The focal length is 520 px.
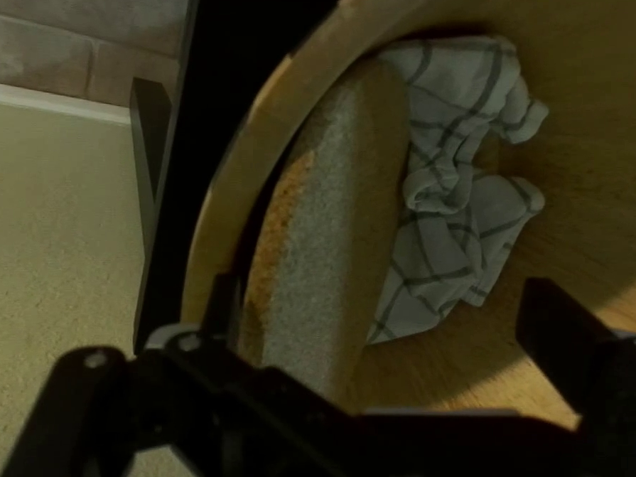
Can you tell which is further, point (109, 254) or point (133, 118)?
point (133, 118)

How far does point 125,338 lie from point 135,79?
2.239 ft

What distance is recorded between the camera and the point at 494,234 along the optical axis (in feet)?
1.071

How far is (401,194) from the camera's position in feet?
0.989

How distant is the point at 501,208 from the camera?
32.2 centimetres

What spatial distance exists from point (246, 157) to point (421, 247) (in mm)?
181

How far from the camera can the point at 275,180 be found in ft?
0.549

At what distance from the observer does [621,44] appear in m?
0.257

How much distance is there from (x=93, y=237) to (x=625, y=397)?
1.575 ft

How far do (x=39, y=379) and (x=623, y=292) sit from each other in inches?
14.17

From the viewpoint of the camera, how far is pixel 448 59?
24.4cm

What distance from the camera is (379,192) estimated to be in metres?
0.257

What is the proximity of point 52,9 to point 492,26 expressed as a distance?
822 mm

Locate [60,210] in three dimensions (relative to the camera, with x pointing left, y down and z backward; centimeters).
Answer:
(26.6, -2.9, -52.1)

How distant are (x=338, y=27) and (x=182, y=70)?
0.167 m

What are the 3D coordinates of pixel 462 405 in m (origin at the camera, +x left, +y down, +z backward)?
(-0.090, 0.106, -0.337)

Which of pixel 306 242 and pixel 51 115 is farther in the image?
pixel 51 115

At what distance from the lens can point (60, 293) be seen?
39.4 centimetres

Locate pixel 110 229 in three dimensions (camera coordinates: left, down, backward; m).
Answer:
(0.211, -0.009, -0.516)

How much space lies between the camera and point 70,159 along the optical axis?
65.9 cm

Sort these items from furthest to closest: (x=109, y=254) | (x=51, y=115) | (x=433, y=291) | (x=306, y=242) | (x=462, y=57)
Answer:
(x=51, y=115) → (x=109, y=254) → (x=433, y=291) → (x=462, y=57) → (x=306, y=242)

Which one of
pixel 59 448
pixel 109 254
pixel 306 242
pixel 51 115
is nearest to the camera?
pixel 59 448

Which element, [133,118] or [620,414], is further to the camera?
[133,118]
